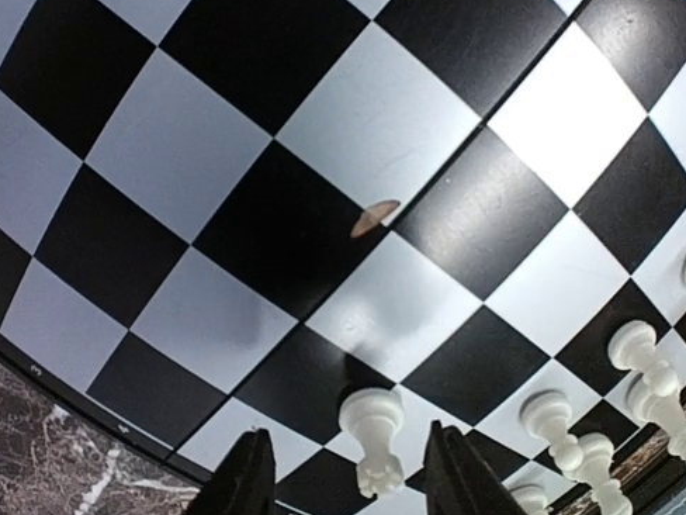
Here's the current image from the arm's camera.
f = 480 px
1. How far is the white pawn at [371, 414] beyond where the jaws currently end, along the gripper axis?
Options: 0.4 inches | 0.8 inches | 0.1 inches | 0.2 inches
0.8 inches
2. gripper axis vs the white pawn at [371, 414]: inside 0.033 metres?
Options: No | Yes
Yes
